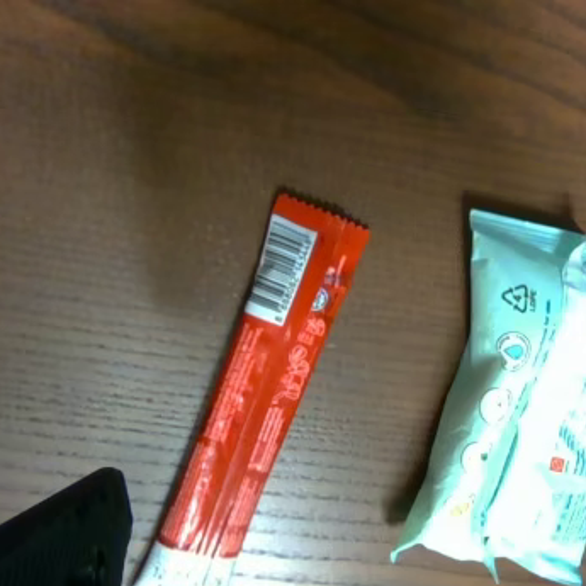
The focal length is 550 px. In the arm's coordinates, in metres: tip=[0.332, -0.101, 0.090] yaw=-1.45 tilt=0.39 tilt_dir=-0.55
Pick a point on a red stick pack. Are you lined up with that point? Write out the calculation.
Red stick pack: pixel (269, 400)
Spot straight below the gripper: (284, 366)
Gap right in the image ≈ -0.005 m
Gap up in the image ≈ -0.011 m
Image right, in the arm's axes = (cos(yaw), sin(yaw)) = (cos(-1.45), sin(-1.45)) = (0.121, -0.993)
Image up, in the arm's axes = (-sin(yaw), cos(yaw)) = (0.993, 0.121)
Move = gap right · image right + gap up · image up = -0.005 · (0.121, -0.993) + (-0.011) · (0.993, 0.121) = (-0.012, 0.004) m
Target = tip + move = (0.332, -0.101) + (-0.012, 0.004) = (0.320, -0.097) m
Distance to move = √((-0.012)² + 0.004²) = 0.013 m
Lined up (within 0.02 m)? 0.013 < 0.02, so yes
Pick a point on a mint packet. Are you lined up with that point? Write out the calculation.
Mint packet: pixel (539, 408)
Spot straight below the gripper: (284, 366)
Gap right in the image ≈ 0.086 m
Gap up in the image ≈ -0.015 m
Image right, in the arm's axes = (cos(yaw), sin(yaw)) = (cos(-1.45), sin(-1.45)) = (0.121, -0.993)
Image up, in the arm's axes = (-sin(yaw), cos(yaw)) = (0.993, 0.121)
Move = gap right · image right + gap up · image up = 0.086 · (0.121, -0.993) + (-0.015) · (0.993, 0.121) = (-0.004, -0.087) m
Target = tip + move = (0.332, -0.101) + (-0.004, -0.087) = (0.328, -0.188) m
Distance to move = √((-0.004)² + (-0.087)²) = 0.087 m
Lined up (within 0.02 m)? 0.087 ≥ 0.02, so no
